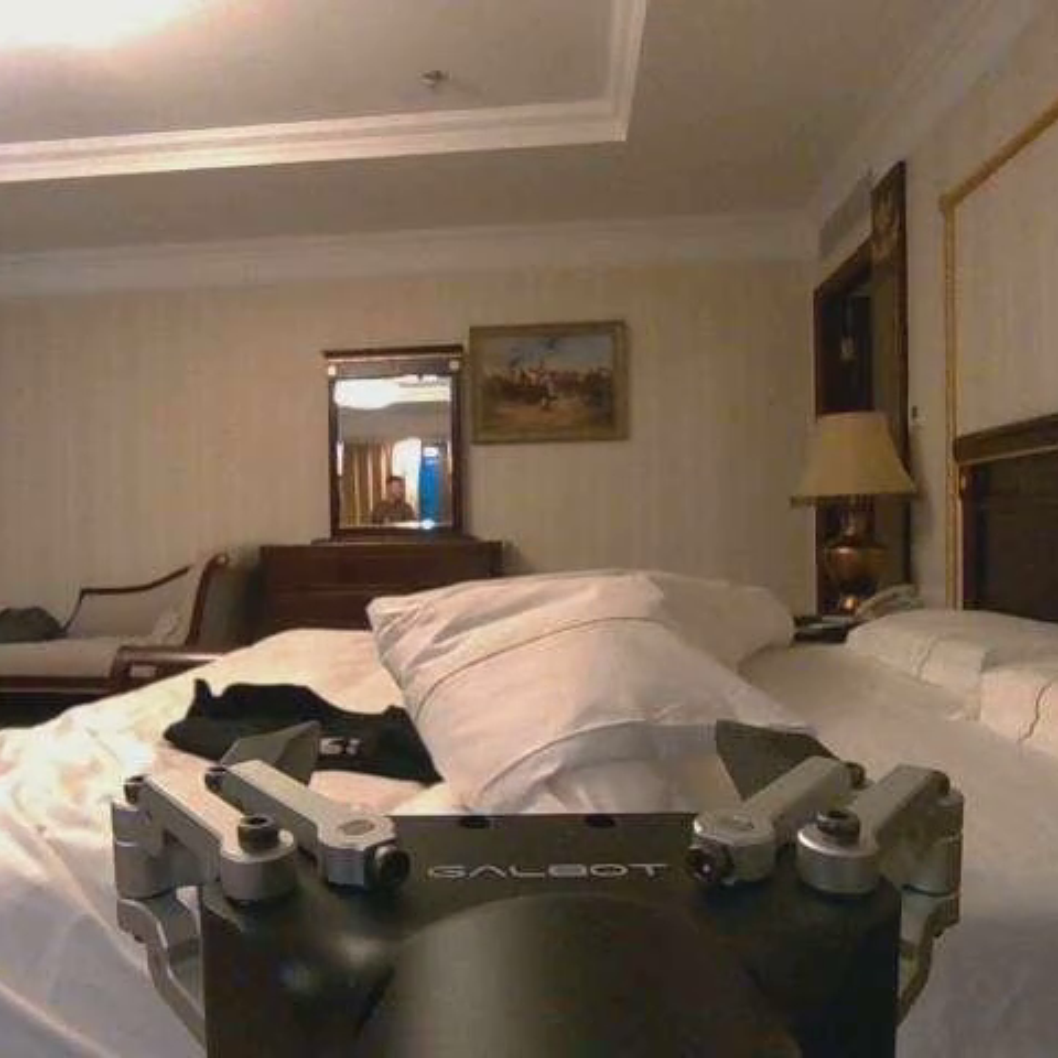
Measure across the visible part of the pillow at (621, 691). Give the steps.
Actual span ≈ 44.7 cm
Endpoints: (405, 695), (760, 690)
Span in pixels = √((760 - 405)² + (695 - 690)²) = 355 px
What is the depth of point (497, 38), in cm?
289.5
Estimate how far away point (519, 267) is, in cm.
435.7
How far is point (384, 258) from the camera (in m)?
4.420
